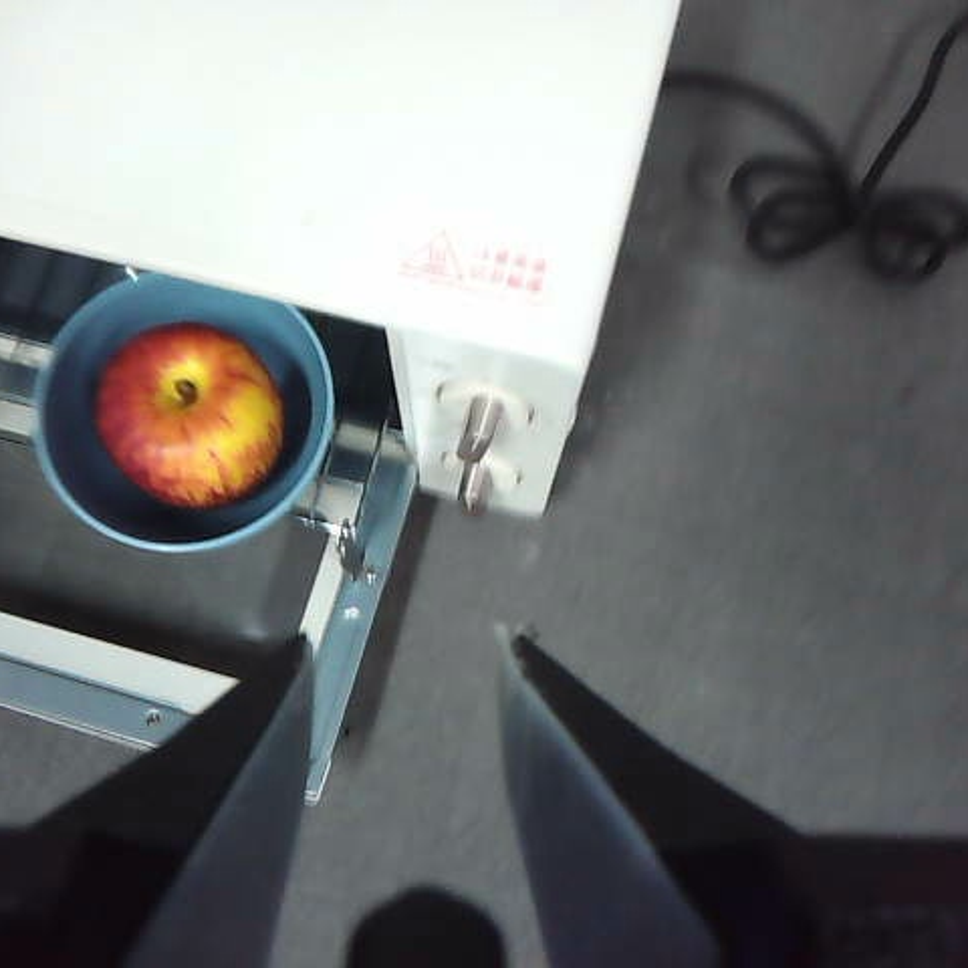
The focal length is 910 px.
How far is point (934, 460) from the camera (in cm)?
48.5
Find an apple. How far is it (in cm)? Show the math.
Location: (188, 402)
Opposite edges: (123, 346), (259, 483)
Span in pixels = sqrt((259 - 123)^2 + (483 - 346)^2) = 193 px
Actual span ≈ 7.6 cm
Depth = focal length * actual span / span in pixels = 910 * 7.6 / 193 = 35.8 cm
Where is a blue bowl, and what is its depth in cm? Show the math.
Location: (81, 472)
Opposite edges: (37, 384), (325, 453)
Span in pixels = sqrt((325 - 37)^2 + (453 - 384)^2) = 296 px
Actual span ≈ 12.0 cm
Depth = focal length * actual span / span in pixels = 910 * 12.0 / 296 = 36.9 cm
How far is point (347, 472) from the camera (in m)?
0.450
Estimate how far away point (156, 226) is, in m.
0.272
